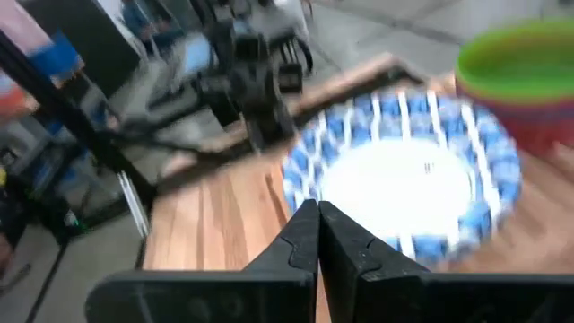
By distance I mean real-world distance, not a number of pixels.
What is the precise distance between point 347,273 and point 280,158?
2.102 ft

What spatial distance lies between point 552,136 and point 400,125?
13.2cm

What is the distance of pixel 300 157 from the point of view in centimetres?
28.9

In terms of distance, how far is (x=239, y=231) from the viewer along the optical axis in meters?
0.579

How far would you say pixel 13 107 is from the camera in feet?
5.968

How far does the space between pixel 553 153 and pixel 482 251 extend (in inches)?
5.02

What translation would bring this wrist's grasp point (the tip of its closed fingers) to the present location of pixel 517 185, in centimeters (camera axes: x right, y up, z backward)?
(14.1, 0.4, -8.4)

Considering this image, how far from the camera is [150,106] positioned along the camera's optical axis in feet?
3.577

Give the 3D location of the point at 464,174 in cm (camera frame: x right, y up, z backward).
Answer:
(14.6, -0.9, -24.5)

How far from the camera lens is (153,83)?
4.180 feet

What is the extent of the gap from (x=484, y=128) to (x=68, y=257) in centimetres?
276.3

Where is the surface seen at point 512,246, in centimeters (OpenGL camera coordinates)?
(17.3, -6.4, -22.6)

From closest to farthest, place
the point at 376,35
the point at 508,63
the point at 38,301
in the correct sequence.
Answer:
the point at 508,63
the point at 38,301
the point at 376,35

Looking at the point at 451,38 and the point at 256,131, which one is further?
the point at 451,38

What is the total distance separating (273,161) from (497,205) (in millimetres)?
547

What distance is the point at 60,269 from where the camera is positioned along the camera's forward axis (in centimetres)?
209.0

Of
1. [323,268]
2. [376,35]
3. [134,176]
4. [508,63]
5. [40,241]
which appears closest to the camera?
[323,268]

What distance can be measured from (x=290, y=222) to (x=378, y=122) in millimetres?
250

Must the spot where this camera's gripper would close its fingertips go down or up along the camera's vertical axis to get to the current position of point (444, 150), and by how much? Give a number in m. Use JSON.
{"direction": "up", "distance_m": 0.031}

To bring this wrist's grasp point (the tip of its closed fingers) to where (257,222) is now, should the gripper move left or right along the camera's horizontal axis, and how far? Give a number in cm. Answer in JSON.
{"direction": "left", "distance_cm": 7.7}

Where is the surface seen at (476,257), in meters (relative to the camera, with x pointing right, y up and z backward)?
(0.147, -0.075, -0.229)

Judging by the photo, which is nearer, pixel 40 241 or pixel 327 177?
pixel 327 177

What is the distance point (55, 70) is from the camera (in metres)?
2.295

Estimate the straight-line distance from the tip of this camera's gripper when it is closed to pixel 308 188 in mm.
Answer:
176

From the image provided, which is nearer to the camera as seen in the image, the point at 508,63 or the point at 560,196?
the point at 560,196

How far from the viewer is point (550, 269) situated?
208 mm

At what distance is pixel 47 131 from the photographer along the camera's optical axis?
196.1cm
